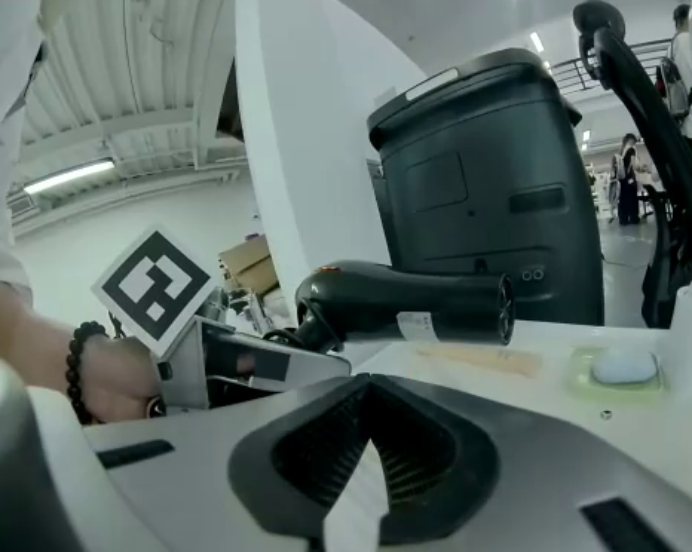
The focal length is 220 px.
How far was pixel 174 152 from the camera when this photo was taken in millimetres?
2774

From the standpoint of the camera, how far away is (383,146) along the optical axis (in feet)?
1.978

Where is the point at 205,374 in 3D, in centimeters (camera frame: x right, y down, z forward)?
(-9.3, 6.5, 13.1)

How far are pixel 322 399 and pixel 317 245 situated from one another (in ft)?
1.394

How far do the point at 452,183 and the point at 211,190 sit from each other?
168.52 inches

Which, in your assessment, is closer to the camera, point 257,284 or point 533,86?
point 533,86

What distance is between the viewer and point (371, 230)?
0.574 meters

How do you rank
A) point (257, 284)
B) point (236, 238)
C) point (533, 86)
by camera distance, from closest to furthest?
point (533, 86), point (257, 284), point (236, 238)

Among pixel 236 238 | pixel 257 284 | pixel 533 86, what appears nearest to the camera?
pixel 533 86

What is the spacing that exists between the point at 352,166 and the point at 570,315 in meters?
0.642

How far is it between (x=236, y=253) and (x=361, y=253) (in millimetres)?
1537

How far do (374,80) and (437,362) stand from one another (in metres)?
2.687

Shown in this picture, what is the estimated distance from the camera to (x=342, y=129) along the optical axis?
52.1cm

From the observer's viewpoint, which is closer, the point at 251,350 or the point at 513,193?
the point at 251,350

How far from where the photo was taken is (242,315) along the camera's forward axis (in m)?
0.686

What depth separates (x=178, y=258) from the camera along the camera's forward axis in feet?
0.426

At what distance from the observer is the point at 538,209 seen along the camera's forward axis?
0.364 meters

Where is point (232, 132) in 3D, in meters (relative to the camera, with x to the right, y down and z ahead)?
(-1.569, -1.902, 2.576)

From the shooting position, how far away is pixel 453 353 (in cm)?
33.9

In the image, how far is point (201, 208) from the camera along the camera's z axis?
3511mm

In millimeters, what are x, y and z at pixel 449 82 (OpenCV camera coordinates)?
(209, -415, 352)

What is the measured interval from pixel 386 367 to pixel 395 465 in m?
0.297
